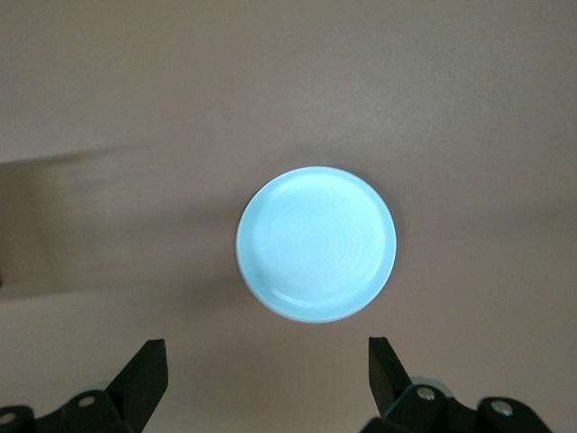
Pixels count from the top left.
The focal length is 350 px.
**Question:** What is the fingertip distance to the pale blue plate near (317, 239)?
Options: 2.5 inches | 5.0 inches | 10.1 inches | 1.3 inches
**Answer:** 10.1 inches

